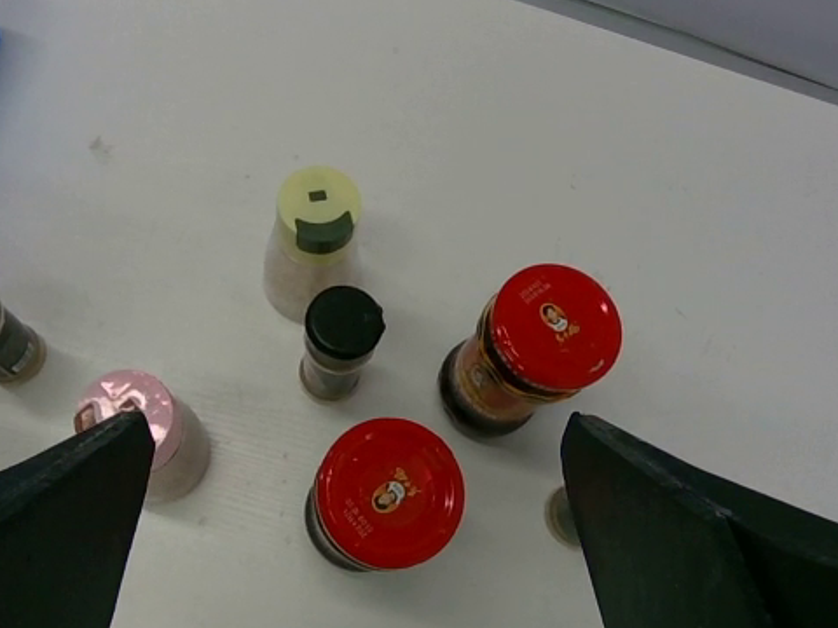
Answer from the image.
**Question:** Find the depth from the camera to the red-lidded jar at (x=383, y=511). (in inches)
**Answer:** Around 11.6 inches.

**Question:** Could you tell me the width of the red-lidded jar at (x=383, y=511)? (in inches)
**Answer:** Around 2.7 inches.

